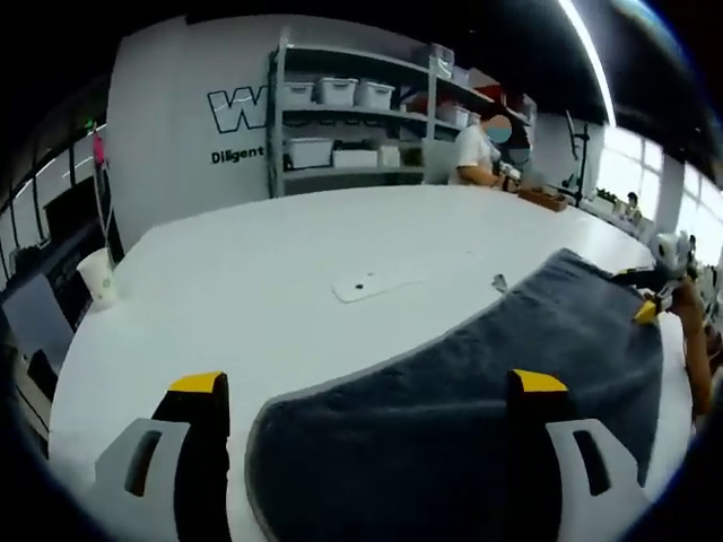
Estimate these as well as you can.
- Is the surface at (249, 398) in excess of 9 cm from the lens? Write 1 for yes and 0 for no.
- 1
